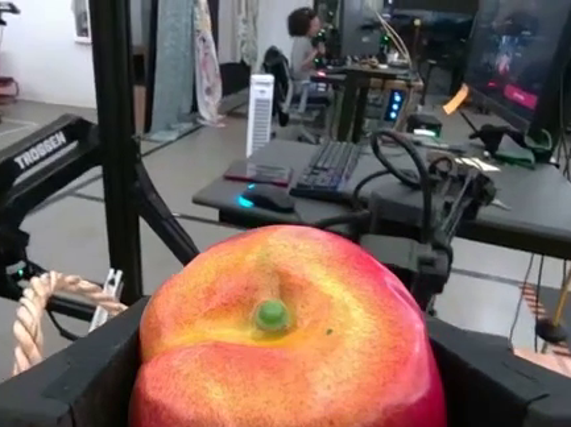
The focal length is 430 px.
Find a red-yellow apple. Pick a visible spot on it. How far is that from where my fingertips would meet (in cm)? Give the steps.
Where the fingertips would meet: at (274, 311), depth ≈ 10.9 cm
Red-yellow apple: at (284, 363), depth ≈ 7.1 cm
Forward = object depth − fingertip depth = 7.1 − 10.9 = -3.8 cm
Right of the fingertips ≈ -0.2 cm
Down from the fingertips ≈ 0.2 cm
Straight-line distance = √(forward² + right² + down²) = √((-3.8)² + (-0.2)² + 0.2²) = 3.8 cm
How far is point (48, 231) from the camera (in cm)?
263.9
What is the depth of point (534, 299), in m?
2.25
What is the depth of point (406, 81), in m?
3.35
